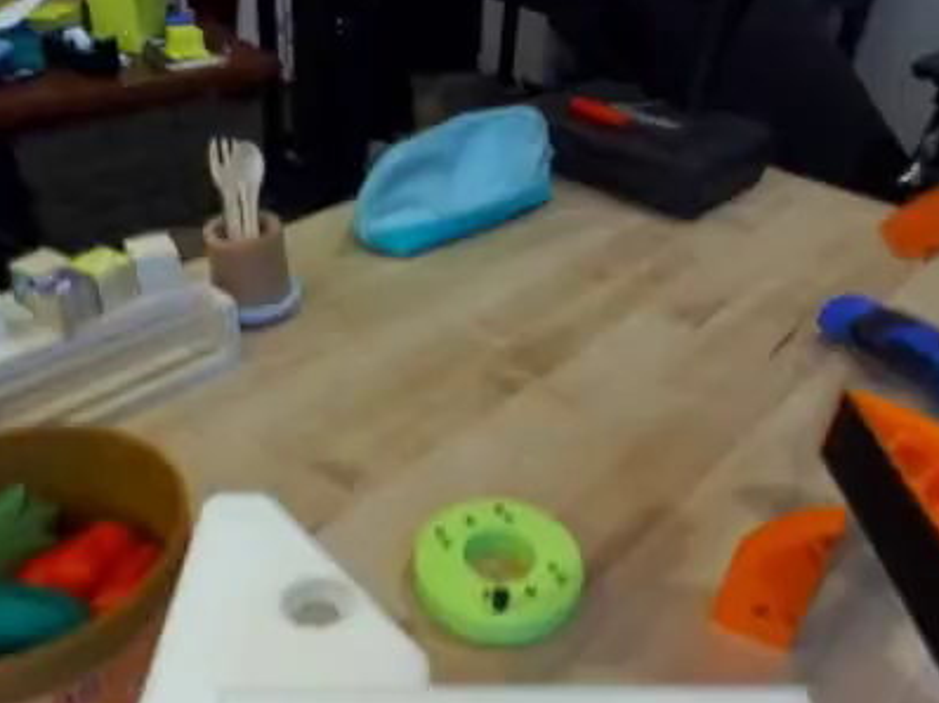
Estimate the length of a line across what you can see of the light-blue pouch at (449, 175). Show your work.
Actual span ~ 9.7 cm
Endpoints: (432, 129), (471, 233)
Span in pixels = sqrt((471 - 432)**2 + (233 - 129)**2) = 111 px
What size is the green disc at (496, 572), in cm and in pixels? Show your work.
Actual span ~ 8.8 cm
Endpoints: (415, 584), (581, 560)
Span in pixels = sqrt((581 - 415)**2 + (584 - 560)**2) = 168 px
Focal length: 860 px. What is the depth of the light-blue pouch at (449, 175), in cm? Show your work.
Depth = focal length * actual span / span in pixels = 860 * 9.7 / 111 = 75.2 cm
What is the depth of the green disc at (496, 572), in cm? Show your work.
Depth = focal length * actual span / span in pixels = 860 * 8.8 / 168 = 45.0 cm
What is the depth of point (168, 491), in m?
0.383
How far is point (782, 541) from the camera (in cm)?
39.6
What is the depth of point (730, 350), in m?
0.655
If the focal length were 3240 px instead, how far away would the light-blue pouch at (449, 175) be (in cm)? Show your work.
Depth = focal length * actual span / span in pixels = 3240 * 9.7 / 111 = 283.1 cm
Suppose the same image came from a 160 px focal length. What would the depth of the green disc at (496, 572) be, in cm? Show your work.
Depth = focal length * actual span / span in pixels = 160 * 8.8 / 168 = 8.4 cm
